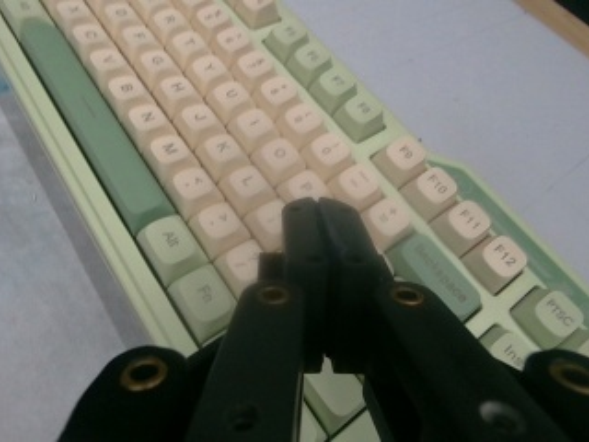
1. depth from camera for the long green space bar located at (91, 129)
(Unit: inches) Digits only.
6.2
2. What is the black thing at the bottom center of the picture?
It's a black gripper with two jaws closed together.
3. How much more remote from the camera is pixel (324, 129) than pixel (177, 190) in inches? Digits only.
1.1
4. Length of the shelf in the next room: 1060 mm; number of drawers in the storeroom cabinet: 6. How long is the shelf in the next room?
The shelf in the next room is 1060 mm long.
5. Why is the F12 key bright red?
The F12 key isn't red; it's a pale cream color.
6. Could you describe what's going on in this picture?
A black two-jawed gripper reaches in from the bottom of the picture over a computer keyboard. The keyboard has cream and green keys in a pale green case and lies diagonally on a light grayish surface.
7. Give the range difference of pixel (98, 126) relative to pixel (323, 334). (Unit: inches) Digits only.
3.0
